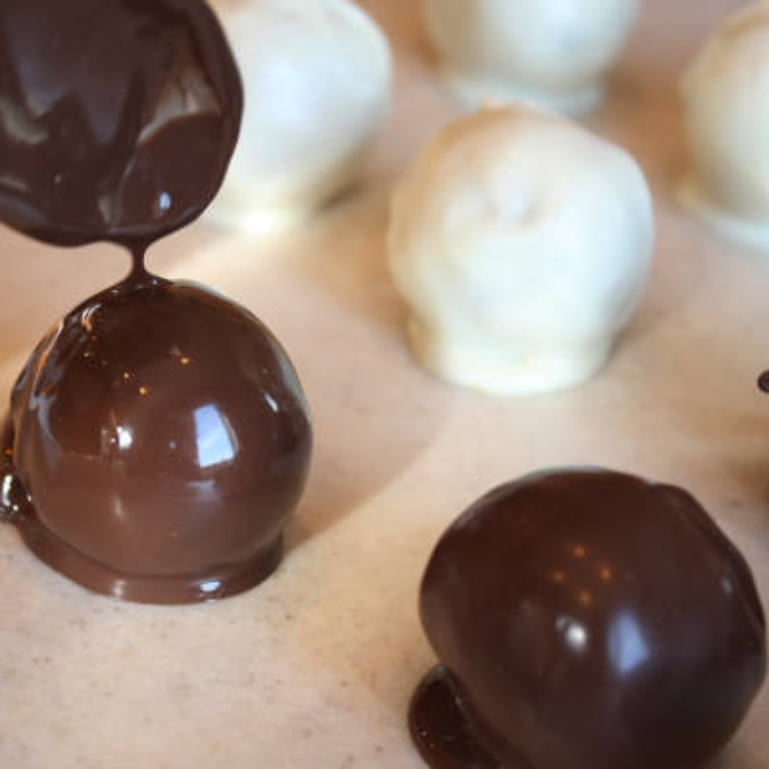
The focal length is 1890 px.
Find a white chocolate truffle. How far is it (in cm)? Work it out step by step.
Location: (520, 250)
Edges: (496, 393), (539, 108)
Size in the image = √((539 − 496)² + (393 − 108)²) = 288 px
Real size ≈ 3.4 cm
Distance from the camera = focal length × real size ÷ size in the image = 1890 × 3.4 ÷ 288 = 22.3 cm
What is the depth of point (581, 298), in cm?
22.2
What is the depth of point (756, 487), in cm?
21.3
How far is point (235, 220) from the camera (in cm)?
26.4
